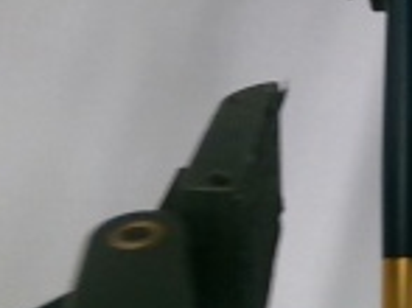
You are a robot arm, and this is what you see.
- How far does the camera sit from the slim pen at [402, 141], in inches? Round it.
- Around 4 in.
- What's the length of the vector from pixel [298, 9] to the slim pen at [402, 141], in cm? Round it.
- Just about 13 cm.
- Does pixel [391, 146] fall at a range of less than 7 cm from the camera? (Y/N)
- N.
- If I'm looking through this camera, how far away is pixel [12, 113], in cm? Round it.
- Approximately 23 cm.
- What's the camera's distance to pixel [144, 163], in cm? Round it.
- The camera is 22 cm from pixel [144, 163].
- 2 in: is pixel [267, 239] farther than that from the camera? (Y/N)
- Y.
